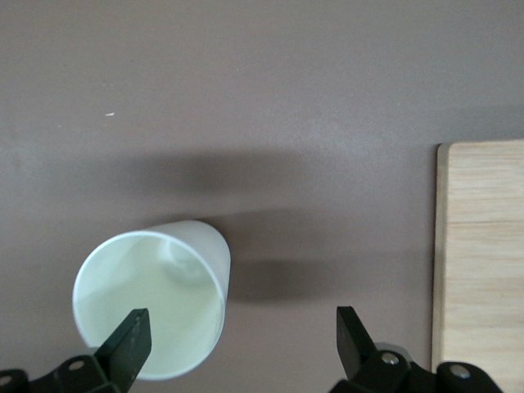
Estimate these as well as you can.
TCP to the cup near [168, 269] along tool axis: 0.069m
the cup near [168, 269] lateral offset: left: 0.059m
